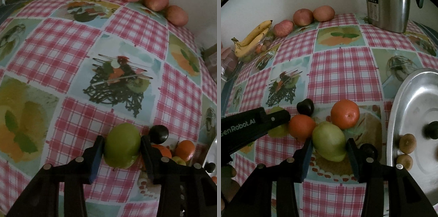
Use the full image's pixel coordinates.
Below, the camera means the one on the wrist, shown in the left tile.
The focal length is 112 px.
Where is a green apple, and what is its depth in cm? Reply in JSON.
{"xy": [122, 148], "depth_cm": 9.9}
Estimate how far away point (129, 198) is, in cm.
12.6
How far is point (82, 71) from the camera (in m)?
0.135
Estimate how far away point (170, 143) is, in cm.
16.1
